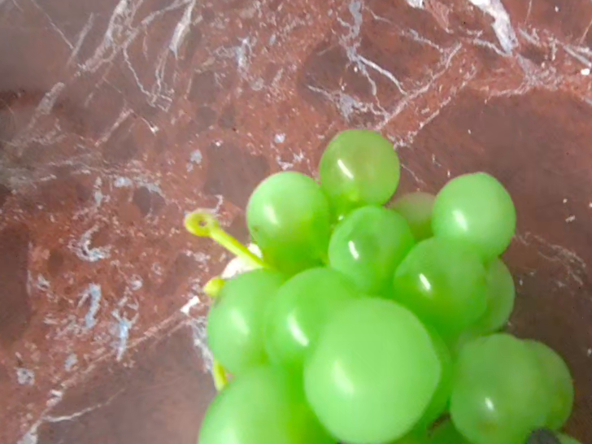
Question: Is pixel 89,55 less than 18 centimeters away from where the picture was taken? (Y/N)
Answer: N.

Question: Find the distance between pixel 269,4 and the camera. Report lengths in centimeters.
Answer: 25.3

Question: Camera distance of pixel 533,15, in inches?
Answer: 7.2

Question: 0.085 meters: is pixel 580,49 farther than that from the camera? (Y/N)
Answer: Y.

